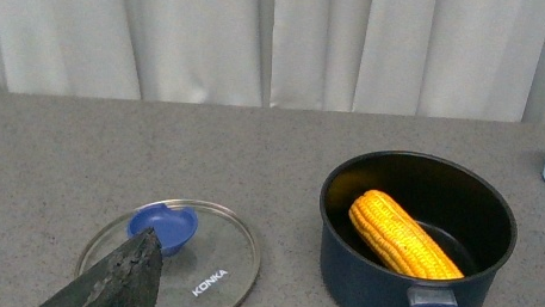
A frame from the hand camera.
Prompt: need to line up on the lid at (208, 278), how much each way
In inches, please. Reply in plain English.
Response: Lining up the fingers on the lid at (208, 278) means moving them 4.2 in left and 9.9 in down.

Prompt: Are my fingertips within 7.4 in of the corn?
Response: No

Prompt: Test item: indicate whether the pot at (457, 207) is located left or right of the gripper. Reply in plain English.
Response: Measured against the claw, the pot lies right.

